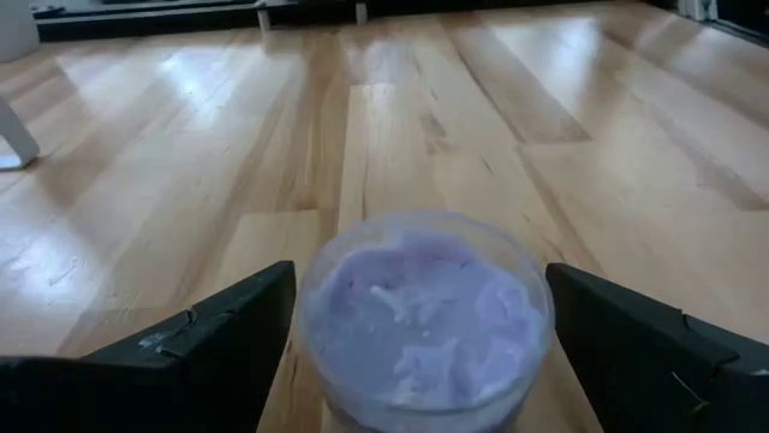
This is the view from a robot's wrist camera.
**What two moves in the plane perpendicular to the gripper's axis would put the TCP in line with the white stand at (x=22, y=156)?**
21.7 centimeters left, 1.4 centimeters up.

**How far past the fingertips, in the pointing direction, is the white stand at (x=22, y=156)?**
11.9 centimeters.

